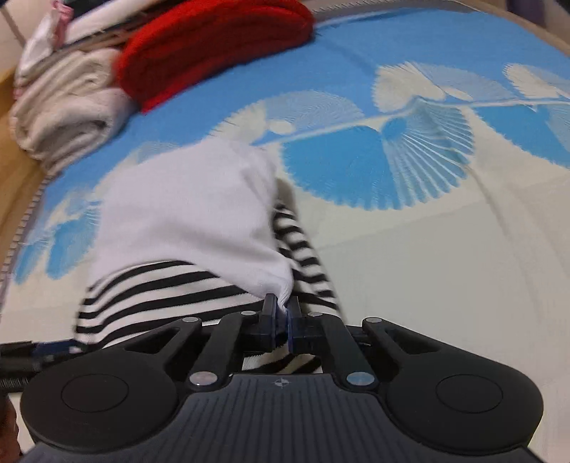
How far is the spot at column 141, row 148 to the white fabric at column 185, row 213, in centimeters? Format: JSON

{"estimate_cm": 45.1}

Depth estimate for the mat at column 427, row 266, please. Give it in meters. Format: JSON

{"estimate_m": 0.199}

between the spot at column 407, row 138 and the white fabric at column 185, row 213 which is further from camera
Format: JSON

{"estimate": "spot at column 407, row 138"}

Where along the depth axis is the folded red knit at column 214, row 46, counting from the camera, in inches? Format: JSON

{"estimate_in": 22.3}

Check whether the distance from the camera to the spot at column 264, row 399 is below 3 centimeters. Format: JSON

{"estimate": false}

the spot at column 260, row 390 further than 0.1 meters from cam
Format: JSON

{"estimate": false}

